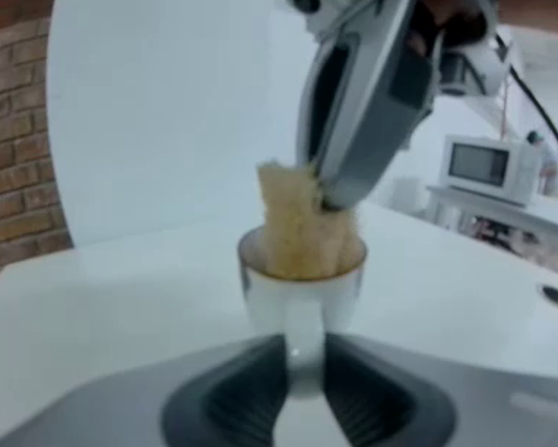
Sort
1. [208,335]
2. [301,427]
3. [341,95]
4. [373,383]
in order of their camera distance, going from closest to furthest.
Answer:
[373,383] < [341,95] < [301,427] < [208,335]

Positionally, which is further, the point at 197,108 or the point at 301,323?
the point at 197,108

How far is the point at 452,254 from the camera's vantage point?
28.5cm

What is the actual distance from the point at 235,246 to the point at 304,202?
258mm

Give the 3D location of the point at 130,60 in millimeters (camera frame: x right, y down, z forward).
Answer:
(-249, -265, 279)

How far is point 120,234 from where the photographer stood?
1.200 feet

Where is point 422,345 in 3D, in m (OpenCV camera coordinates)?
(0.122, 0.106, 0.151)

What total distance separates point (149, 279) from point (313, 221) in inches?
9.68

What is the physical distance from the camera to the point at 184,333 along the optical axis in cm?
17.8

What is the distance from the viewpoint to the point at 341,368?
0.082m

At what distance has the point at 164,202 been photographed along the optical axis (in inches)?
15.35

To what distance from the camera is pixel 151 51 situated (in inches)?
11.36

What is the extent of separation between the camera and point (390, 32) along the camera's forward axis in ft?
0.199

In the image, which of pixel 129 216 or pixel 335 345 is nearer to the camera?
pixel 335 345

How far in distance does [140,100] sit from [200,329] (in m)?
0.364

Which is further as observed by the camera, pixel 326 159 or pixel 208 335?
pixel 208 335

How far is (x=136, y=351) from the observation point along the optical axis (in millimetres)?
155

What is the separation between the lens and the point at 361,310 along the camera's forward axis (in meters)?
0.200

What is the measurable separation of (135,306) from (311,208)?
22.3 cm

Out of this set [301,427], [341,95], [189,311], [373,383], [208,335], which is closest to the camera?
[373,383]

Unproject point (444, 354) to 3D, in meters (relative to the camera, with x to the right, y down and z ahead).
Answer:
(0.137, 0.112, 0.138)

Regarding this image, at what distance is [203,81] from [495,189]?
1033mm

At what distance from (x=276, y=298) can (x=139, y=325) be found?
0.514ft
